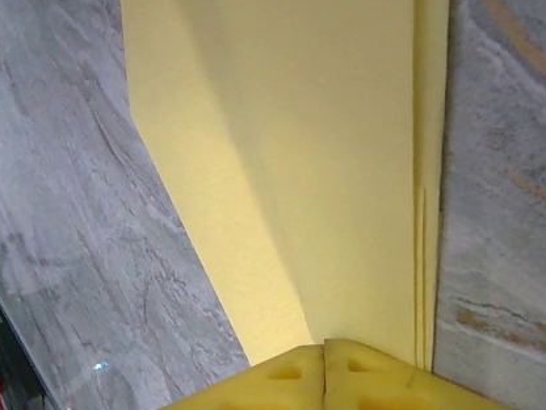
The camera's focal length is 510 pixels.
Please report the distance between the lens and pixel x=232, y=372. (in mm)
Around 132 millimeters.
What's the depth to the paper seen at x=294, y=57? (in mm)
Around 83 millimeters.
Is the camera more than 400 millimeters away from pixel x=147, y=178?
No.
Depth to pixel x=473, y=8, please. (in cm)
Around 6.0 centimeters.
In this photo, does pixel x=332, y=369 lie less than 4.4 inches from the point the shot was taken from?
Yes.
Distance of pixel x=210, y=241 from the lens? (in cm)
Around 12.3 centimeters.
